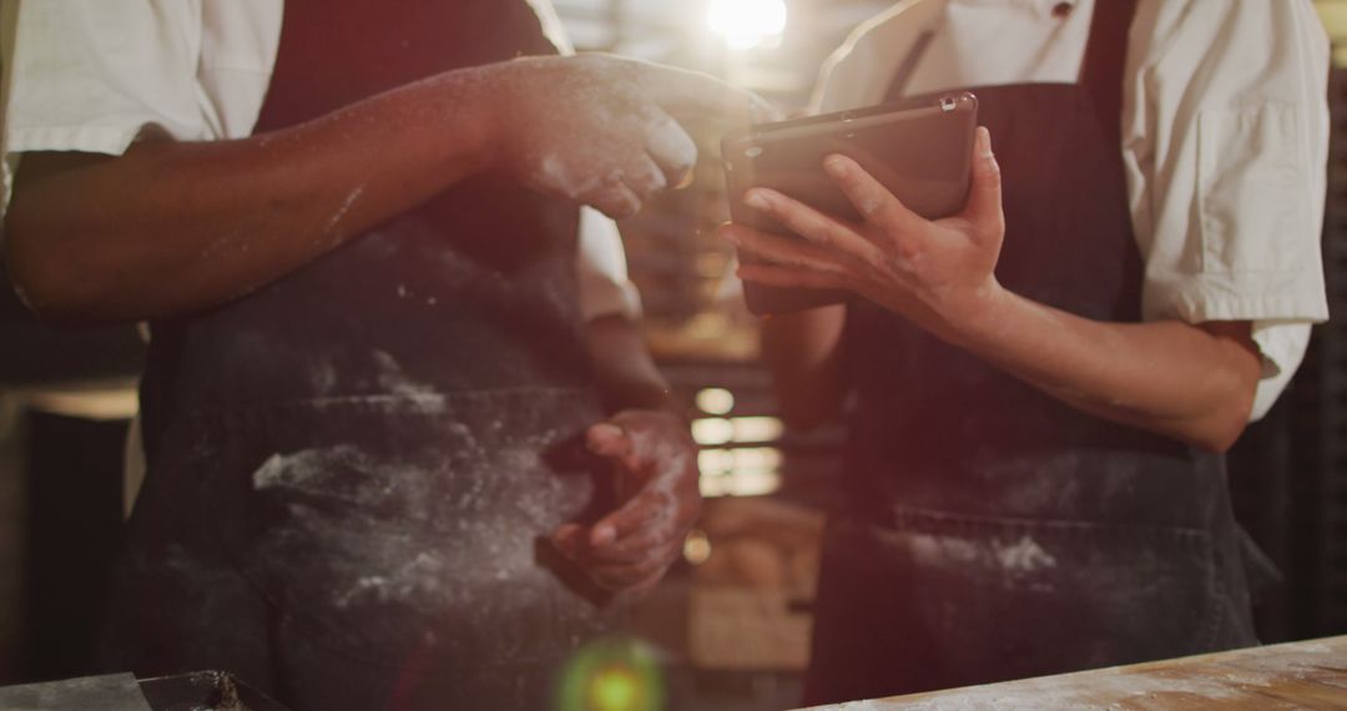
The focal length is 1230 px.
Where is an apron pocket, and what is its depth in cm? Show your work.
Position in the image: (1022, 593)
Opposite edges: (825, 581), (1212, 601)
Size in pixels = sqrt((1212 - 825)^2 + (601 - 581)^2) = 388 px
Real size ≈ 34.4 cm
Depth = focal length * real size / size in pixels = 1230 * 34.4 / 388 = 109.1 cm
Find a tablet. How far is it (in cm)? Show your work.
Position in the image: (877, 146)
Opposite edges: (731, 216), (977, 121)
Size in pixels = sqrt((977 - 731)^2 + (216 - 121)^2) = 264 px
Real size ≈ 19.1 cm
Depth = focal length * real size / size in pixels = 1230 * 19.1 / 264 = 89.0 cm
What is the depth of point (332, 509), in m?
0.95
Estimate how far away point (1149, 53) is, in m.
1.04
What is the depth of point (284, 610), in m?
0.94
